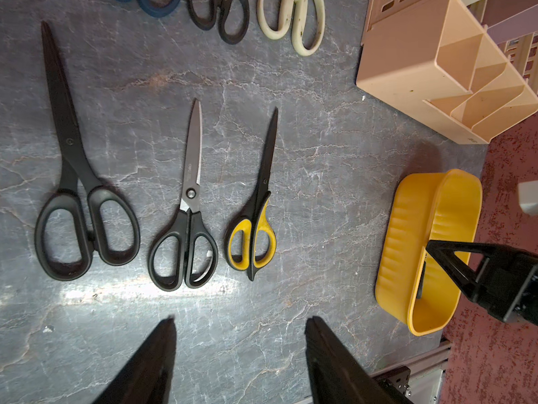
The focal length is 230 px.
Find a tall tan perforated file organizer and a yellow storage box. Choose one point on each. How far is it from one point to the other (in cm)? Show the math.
Tall tan perforated file organizer: at (433, 66), depth ≈ 22.7 cm
Yellow storage box: at (454, 188), depth ≈ 39.3 cm
Offset in the image plane ≈ 20.5 cm
Depth offset = 39.3 − 22.7 = 16.6 cm
Total distance = √(offset in the image plane² + depth offset²) = √(20.5² + 16.6²) = 26.4 cm
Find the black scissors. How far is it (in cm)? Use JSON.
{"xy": [251, 221], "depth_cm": 25.2}
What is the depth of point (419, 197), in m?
0.348
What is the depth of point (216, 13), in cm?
20.6
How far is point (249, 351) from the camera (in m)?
0.288
